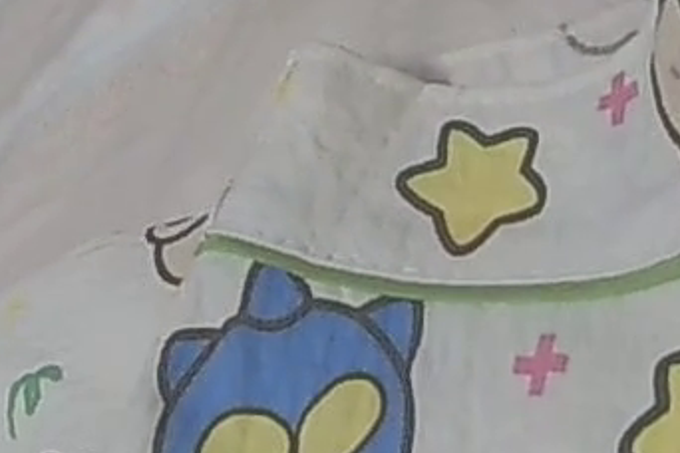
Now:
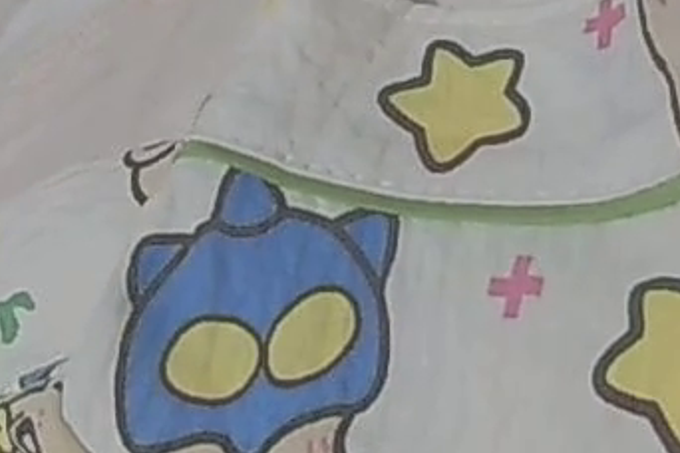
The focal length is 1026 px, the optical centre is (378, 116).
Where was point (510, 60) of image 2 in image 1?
[524, 138]
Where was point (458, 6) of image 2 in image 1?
[470, 85]
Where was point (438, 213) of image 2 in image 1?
[460, 296]
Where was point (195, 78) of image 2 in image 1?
[214, 157]
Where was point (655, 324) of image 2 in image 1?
[678, 396]
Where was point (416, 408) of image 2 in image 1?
out of view
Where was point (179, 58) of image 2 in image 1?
[199, 129]
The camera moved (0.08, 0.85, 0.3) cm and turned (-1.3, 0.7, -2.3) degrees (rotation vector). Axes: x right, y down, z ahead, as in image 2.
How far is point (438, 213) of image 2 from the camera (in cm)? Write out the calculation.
Match in image 1: (460, 296)
Lens distortion: small
Corrected for the turn = (460, 296) rotated by (1.3, -0.7, 2.3) degrees = (440, 275)
Parallax in y = 275 - 213 = 62 px
Pixels from centre = 275 - 116 = 159 px
Depth = (focal length · move down - pixels from centre · move ahead) / parallax = (1026 · 0.85 - 159 · 0.3) / 62 = (872.1 - 47.7) / 62 = 824.4 / 62 = 13.3 cm
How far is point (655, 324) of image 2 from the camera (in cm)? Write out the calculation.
Match in image 1: (678, 396)
Lens distortion: too large to triangulate
Depth by eye ≈ 11.1 cm
